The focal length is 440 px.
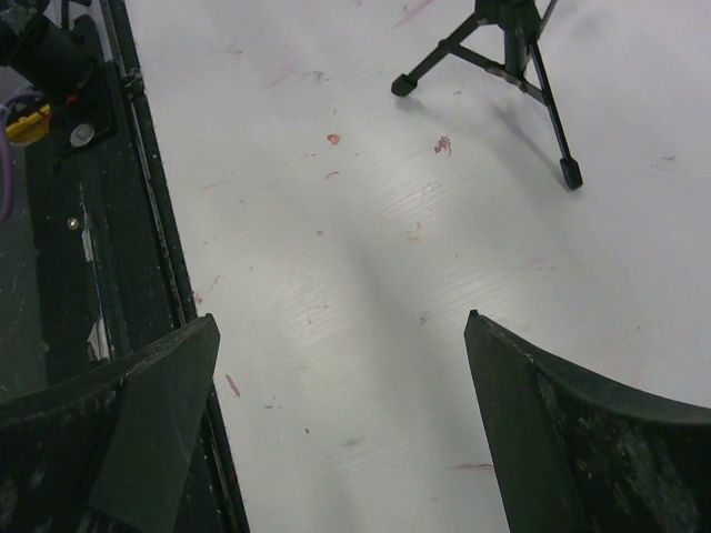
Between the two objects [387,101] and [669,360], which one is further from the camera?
[387,101]

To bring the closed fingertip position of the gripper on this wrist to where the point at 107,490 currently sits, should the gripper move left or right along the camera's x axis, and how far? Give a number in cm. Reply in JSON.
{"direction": "left", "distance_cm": 4.3}

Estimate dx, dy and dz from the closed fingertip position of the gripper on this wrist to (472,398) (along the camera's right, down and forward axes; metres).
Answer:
(0.078, 0.062, 0.125)

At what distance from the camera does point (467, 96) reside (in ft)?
1.143

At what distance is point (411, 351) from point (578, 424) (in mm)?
222

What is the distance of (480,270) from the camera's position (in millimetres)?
299

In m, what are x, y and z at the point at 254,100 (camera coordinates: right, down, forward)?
(-0.098, -0.159, 0.409)

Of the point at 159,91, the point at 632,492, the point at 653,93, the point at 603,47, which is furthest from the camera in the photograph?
the point at 159,91

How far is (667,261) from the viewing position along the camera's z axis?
0.270 meters

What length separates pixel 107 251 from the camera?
395mm

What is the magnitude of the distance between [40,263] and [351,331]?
0.318 metres

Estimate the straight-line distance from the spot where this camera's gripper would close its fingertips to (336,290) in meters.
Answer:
0.175

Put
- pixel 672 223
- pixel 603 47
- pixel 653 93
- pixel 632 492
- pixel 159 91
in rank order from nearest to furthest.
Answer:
pixel 632 492 < pixel 672 223 < pixel 653 93 < pixel 603 47 < pixel 159 91

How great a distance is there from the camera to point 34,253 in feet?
1.366

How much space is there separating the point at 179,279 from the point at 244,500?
18.2 cm

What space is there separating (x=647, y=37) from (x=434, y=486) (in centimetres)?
35.6

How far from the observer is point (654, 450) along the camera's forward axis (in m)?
0.055

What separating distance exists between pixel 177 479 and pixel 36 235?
0.419 meters

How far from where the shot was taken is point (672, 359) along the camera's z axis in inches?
9.94

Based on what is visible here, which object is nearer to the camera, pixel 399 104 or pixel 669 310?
pixel 669 310

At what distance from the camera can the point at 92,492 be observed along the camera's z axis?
7.9 centimetres

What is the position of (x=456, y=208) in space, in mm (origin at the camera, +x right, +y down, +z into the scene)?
(71, -44, 319)

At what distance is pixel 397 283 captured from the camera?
31.2 centimetres

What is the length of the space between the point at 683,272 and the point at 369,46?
1.008ft

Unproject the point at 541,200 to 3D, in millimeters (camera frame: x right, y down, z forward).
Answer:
(128, -48, 304)

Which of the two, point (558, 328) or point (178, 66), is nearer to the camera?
point (558, 328)

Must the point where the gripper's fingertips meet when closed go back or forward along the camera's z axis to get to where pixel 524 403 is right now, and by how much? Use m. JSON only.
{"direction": "back", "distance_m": 0.052}
